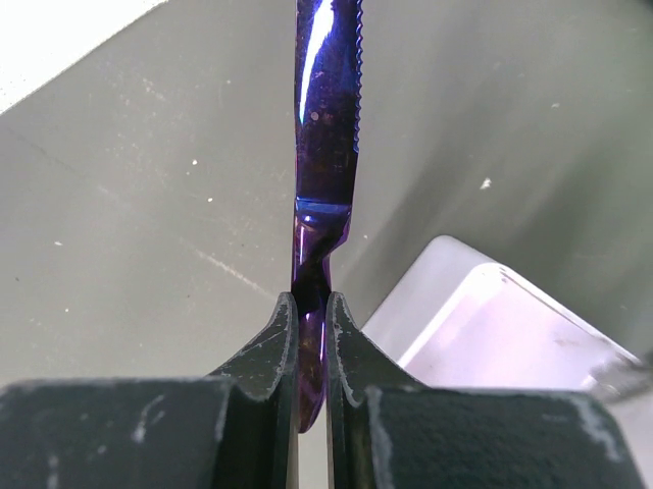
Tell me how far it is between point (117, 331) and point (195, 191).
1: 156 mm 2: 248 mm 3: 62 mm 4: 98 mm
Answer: 4
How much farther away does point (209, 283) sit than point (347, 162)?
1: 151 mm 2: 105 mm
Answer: 2
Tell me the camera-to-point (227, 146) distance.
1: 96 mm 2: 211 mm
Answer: 2
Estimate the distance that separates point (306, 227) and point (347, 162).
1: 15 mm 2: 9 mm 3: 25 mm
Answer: 3
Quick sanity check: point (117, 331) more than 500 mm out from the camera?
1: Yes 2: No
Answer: 2
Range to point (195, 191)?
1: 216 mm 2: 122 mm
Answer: 1
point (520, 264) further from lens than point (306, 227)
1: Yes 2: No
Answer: 1
